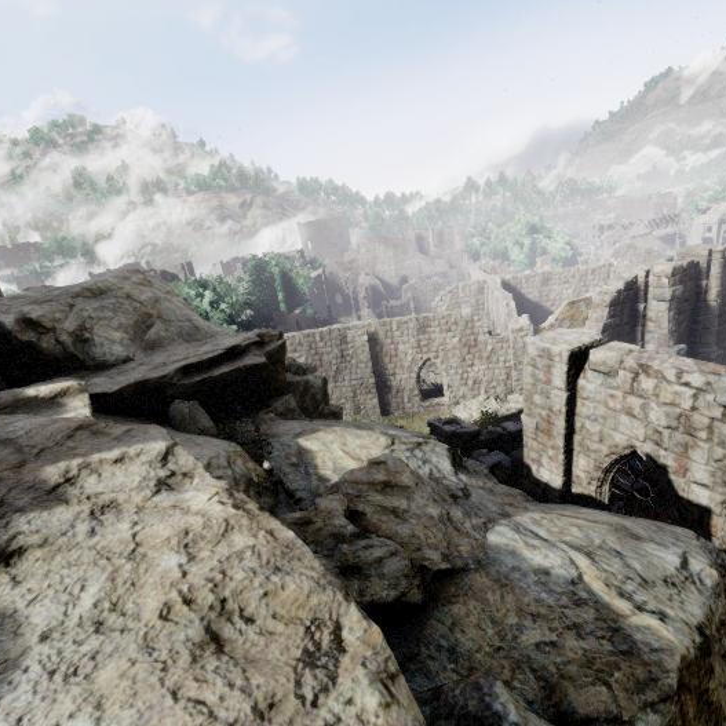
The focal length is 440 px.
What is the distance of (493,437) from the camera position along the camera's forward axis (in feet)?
54.9

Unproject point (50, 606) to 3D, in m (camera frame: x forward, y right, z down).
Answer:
(2.39, -1.76, 1.38)

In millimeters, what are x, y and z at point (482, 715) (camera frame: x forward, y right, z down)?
(2646, 747, 2206)

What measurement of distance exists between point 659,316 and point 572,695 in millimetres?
18628

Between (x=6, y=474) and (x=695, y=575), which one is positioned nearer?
(x=6, y=474)

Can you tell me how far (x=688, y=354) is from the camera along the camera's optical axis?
21301mm

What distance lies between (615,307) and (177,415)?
17306 mm

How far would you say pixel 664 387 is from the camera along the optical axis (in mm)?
8503

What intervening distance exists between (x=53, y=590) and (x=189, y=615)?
3.07ft

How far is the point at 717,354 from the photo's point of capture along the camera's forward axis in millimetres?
20887

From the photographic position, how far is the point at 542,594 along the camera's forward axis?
441cm

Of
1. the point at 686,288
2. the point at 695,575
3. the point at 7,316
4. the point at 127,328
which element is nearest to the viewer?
the point at 695,575

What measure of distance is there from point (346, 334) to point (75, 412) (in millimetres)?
22984

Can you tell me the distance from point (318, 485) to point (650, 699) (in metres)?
4.77

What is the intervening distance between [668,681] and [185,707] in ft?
12.6

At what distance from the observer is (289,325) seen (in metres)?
44.4

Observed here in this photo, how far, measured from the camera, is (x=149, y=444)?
397 cm

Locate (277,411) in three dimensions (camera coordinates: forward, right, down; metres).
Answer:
(10.69, -2.09, 1.21)

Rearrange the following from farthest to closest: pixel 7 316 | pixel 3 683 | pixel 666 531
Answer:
pixel 7 316
pixel 666 531
pixel 3 683

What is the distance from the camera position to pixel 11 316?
867 cm

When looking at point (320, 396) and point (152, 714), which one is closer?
point (152, 714)

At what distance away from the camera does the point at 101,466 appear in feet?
12.3
